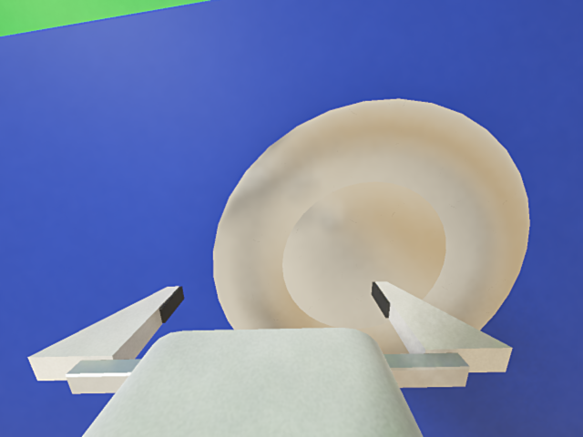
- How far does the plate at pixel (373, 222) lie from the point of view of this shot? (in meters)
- Looks like 0.161 meters.
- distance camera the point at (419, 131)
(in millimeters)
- 132 millimeters or so.
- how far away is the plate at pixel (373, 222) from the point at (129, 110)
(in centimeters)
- I'd say 18.2 centimeters.
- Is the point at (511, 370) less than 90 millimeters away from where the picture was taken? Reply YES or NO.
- NO
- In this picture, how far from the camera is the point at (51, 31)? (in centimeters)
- Depth: 12.0 centimeters.
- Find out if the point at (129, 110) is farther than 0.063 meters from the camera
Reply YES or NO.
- YES
